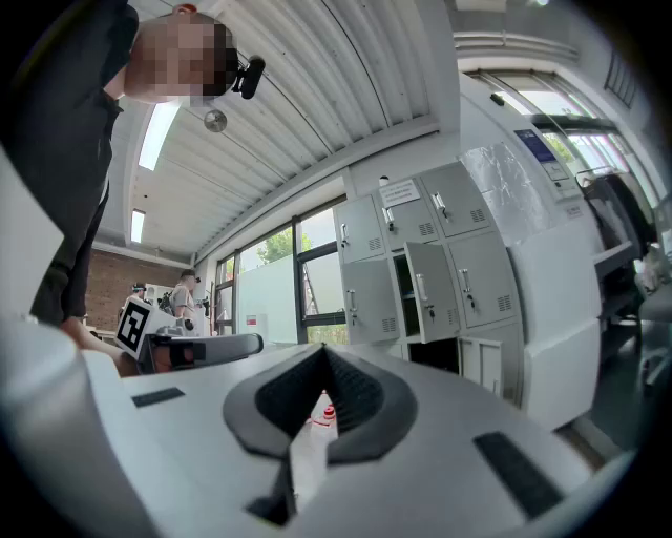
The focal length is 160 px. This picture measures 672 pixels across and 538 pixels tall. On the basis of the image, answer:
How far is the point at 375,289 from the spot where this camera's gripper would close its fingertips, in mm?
739

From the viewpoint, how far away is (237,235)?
103.26 inches

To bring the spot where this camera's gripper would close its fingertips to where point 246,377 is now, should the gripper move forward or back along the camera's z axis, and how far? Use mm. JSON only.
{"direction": "back", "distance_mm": 48}

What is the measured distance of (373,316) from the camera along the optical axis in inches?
30.14

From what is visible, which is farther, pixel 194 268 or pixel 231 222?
pixel 194 268

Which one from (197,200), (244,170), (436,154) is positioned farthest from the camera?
(197,200)

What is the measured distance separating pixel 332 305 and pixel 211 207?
2.444m

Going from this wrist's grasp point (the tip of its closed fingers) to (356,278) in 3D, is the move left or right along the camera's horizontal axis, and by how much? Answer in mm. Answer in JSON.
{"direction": "right", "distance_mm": 142}

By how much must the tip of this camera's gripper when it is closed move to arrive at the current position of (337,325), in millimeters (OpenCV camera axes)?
(84, 580, 1585)

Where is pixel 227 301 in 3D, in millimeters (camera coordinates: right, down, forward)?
(-2160, 695, 2953)

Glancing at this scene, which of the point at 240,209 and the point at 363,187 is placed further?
the point at 240,209

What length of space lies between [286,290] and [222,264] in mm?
2351

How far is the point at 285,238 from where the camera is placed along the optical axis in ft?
7.960

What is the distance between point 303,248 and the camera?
2176mm

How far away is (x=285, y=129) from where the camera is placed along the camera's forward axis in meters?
1.306

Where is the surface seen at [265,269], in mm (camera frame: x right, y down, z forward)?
(-1068, 27, 2485)

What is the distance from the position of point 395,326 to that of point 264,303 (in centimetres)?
211.7

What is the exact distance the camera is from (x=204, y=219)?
2350mm

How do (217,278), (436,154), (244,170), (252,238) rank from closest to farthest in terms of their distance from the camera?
(436,154), (244,170), (252,238), (217,278)

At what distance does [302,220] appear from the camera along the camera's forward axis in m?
2.301

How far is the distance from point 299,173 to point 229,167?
0.905m

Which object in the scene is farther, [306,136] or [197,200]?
[197,200]

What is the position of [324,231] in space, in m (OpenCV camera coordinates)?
(-0.074, -0.477, 2.059)

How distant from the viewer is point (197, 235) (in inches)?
108.78

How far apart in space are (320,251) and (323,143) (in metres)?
1.283

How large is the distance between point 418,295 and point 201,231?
373.6cm

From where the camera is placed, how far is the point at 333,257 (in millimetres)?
1897
